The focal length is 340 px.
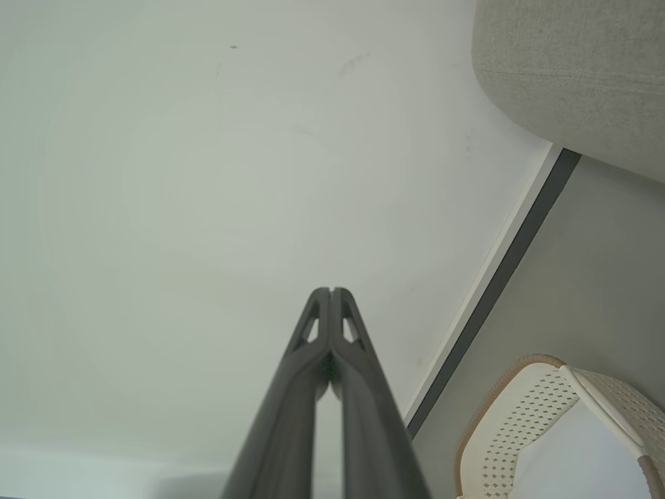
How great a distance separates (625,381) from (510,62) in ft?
1.483

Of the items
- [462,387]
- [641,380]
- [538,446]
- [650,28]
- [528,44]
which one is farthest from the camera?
[462,387]

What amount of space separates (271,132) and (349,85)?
0.450 feet

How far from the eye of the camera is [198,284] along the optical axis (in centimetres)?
64.6

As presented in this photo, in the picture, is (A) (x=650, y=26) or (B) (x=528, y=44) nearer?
(A) (x=650, y=26)

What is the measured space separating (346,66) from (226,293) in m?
0.448

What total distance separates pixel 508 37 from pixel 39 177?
66.5 centimetres

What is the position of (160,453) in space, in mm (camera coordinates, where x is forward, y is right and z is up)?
(876, -479, -563)

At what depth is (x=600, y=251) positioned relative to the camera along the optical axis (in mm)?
522

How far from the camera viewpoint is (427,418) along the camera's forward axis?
34.94 inches

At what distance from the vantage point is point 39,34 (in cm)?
44.6

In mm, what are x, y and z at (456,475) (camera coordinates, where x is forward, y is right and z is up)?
(515, 201, -368)

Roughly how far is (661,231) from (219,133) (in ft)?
2.124

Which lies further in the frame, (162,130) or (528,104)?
(162,130)

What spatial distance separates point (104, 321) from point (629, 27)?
83.7cm

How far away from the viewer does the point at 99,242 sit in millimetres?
589

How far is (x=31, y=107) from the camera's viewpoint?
0.483m

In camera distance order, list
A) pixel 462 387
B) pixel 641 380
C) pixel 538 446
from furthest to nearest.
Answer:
pixel 462 387, pixel 538 446, pixel 641 380

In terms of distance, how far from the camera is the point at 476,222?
25.24 inches

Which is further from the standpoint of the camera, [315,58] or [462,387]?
[462,387]

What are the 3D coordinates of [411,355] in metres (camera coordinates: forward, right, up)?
(0.789, 0.187, -0.252)

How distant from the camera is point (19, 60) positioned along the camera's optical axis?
456mm

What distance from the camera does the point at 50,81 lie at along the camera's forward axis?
1.551ft
